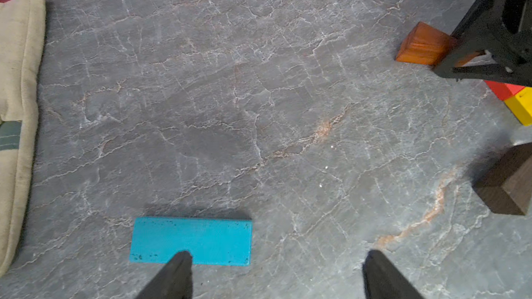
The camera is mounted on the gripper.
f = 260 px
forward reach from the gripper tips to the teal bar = 2.9 inches.
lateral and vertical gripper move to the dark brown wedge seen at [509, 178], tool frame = Right: 7.3 inches, then down: 1.6 inches.
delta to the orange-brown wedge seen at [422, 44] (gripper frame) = Right: 5.3 inches, then up: 1.6 inches, then forward: 6.8 inches.
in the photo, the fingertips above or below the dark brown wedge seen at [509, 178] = Below.
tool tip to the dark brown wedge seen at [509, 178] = 8.4 inches.
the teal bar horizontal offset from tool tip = Left: 2.4 inches.
